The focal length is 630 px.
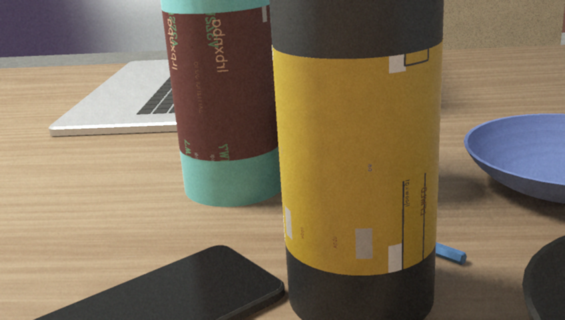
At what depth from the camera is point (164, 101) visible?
77.0 centimetres

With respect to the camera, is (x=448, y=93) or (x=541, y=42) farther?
(x=541, y=42)

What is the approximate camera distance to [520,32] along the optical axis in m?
1.85

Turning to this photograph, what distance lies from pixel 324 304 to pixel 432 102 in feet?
0.41

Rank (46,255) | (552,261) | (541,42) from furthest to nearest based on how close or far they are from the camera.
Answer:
(541,42) → (46,255) → (552,261)

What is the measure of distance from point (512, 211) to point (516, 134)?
0.397ft

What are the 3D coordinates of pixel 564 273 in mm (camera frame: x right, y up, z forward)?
(151, -60, 336)

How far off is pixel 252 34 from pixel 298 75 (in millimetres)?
176

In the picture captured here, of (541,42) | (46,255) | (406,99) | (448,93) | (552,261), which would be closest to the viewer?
(406,99)

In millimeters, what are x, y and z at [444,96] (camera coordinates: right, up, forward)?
(198, 77, 765)

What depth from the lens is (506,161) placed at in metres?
0.55

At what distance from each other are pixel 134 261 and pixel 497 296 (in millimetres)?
240

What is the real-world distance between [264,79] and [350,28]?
0.21 meters

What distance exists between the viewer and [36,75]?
3.313 feet

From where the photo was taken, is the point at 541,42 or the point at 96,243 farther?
the point at 541,42

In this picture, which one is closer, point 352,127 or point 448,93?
point 352,127

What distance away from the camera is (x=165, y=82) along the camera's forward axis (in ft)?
2.83

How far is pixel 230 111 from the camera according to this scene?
1.578 ft

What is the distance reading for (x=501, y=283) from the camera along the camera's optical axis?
15.17 inches

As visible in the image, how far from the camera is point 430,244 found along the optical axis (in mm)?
344

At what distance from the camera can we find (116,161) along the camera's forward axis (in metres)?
0.62

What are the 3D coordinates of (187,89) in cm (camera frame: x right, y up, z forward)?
(-7.3, 5.4, 48.3)

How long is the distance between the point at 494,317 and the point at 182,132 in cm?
27.4
